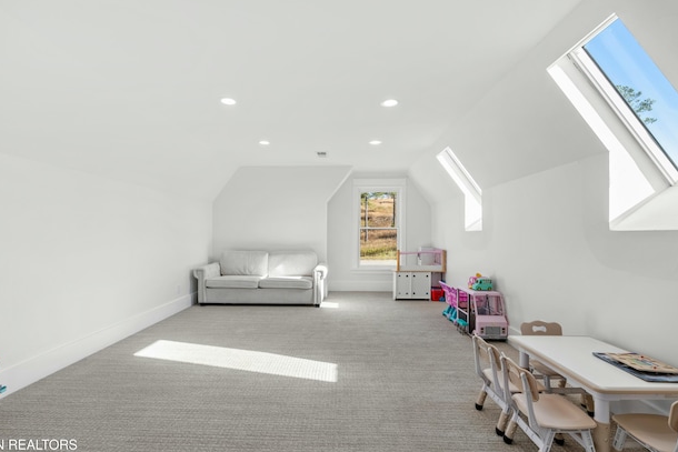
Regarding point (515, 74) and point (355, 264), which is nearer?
point (515, 74)

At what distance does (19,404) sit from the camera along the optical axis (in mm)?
2449

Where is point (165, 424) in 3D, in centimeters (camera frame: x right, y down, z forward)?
(-111, 127, 221)

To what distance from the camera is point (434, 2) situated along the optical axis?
2.02 meters

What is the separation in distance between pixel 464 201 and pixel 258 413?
4.65 meters

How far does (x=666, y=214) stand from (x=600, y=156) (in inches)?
24.5

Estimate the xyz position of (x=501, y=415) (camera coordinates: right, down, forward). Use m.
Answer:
(0.99, 1.15, 2.14)

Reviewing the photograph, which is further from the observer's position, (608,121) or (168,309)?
(168,309)

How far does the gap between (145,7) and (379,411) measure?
2.91 metres

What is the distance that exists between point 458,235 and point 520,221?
2.13 meters

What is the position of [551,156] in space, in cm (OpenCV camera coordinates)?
(193, -63, 324)

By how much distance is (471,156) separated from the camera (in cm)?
451

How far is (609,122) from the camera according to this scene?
2649 mm

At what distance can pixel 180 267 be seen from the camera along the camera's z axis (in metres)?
5.62

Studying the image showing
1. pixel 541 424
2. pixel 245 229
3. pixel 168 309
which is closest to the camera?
pixel 541 424

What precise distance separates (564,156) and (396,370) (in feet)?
7.87

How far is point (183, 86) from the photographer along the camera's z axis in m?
3.04

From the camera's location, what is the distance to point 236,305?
5.96m

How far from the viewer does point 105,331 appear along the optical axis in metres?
3.73

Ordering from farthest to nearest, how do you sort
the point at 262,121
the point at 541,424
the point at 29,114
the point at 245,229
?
the point at 245,229 > the point at 262,121 > the point at 29,114 > the point at 541,424

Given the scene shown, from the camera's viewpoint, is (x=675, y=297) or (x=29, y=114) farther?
(x=29, y=114)

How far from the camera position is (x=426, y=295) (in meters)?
6.59

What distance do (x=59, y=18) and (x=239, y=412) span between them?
270 centimetres
